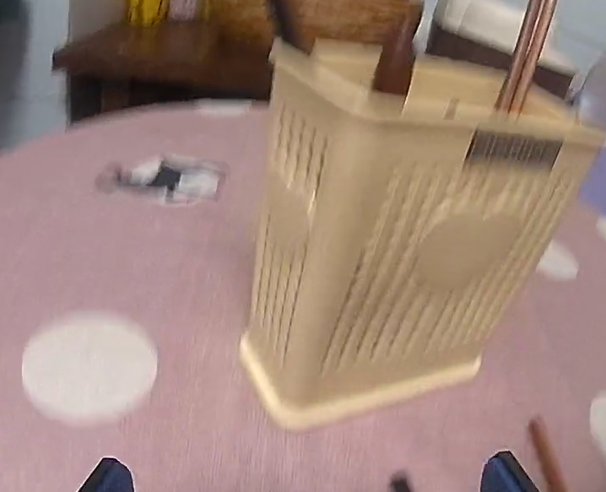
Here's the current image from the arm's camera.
Input: I want to know how far pixel (x=534, y=358) is from pixel (x=292, y=487). Report lengths in cm.
Output: Approximately 18.9 cm.
Input: What's the depth to pixel (x=105, y=175)? Report lengths in cm.
Output: 40.1 cm.
Input: In three-dimensional space, how far apart are pixel (x=490, y=293) and pixel (x=377, y=415)? Report lengths in cm.
Output: Approximately 8.3 cm.
Input: Tell me the distance from the viewpoint to pixel (x=490, y=293). Report lengths in cm.
Output: Maybe 23.8 cm.
Input: In this picture, how far from the camera is pixel (x=534, y=358)? Report lengths in cm.
Output: 30.6 cm or so.
Input: Pixel (x=148, y=63) vs pixel (x=292, y=487), which is nearer the lens?
Output: Pixel (x=292, y=487), it seems.
Input: Which object lies further away from the lens, pixel (x=587, y=221) or pixel (x=377, y=415)?
Output: Pixel (x=587, y=221) lies farther out.
